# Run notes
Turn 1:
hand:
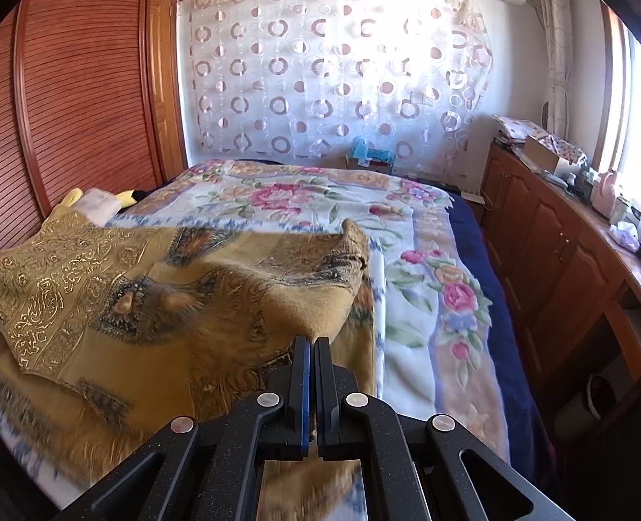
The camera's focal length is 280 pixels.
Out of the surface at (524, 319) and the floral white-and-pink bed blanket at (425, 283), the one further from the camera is the surface at (524, 319).
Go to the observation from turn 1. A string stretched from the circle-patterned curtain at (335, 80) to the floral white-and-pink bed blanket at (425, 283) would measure 1560 millimetres.
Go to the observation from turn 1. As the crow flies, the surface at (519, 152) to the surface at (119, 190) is 2074 millimetres.
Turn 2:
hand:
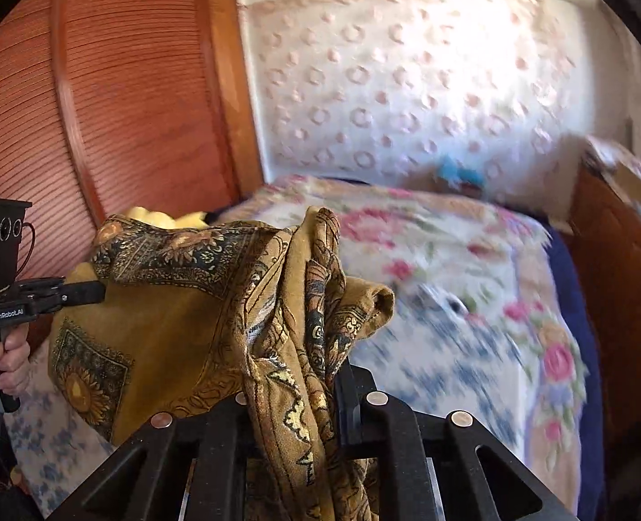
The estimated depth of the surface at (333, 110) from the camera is 1729 millimetres.
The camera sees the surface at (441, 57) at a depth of 1233 millimetres.
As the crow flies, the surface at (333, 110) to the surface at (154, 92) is 1283 millimetres.
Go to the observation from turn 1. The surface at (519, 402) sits 396 millimetres from the camera.
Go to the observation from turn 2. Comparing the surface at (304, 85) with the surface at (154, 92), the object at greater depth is the surface at (304, 85).
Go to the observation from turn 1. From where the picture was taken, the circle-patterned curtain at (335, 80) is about 1579 millimetres away.
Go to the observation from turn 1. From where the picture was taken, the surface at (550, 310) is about 844 millimetres away.
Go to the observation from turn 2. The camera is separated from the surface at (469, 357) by 549 millimetres.
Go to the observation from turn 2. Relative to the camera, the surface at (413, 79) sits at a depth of 1396 millimetres.
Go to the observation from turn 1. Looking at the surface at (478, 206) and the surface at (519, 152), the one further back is the surface at (478, 206).
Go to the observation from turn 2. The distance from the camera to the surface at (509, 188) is 1489 millimetres.
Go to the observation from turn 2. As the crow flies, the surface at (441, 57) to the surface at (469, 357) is 1658 millimetres.
